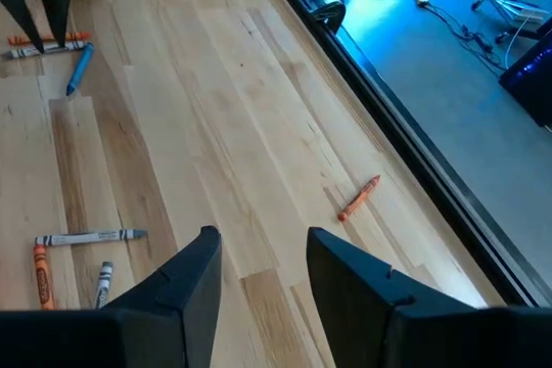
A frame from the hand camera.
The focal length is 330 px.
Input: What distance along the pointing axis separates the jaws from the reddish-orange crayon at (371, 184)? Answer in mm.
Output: 277 mm
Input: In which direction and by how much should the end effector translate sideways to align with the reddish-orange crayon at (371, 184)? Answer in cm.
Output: right: 14.9 cm
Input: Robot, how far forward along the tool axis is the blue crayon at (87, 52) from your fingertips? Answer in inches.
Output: 13.4 in
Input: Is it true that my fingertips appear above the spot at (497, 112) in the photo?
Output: no
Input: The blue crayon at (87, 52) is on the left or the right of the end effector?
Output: left
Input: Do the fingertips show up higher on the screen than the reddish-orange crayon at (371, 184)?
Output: no
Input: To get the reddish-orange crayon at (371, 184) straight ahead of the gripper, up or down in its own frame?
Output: down
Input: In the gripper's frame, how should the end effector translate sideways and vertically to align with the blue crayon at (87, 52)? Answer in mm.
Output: left: 198 mm; up: 65 mm
